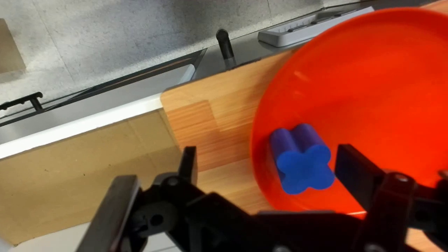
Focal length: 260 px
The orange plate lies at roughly 19.4 centimetres from the camera.
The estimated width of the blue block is 3.7 centimetres.
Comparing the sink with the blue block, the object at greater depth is the sink.
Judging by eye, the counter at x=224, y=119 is 20.9 centimetres from the camera.
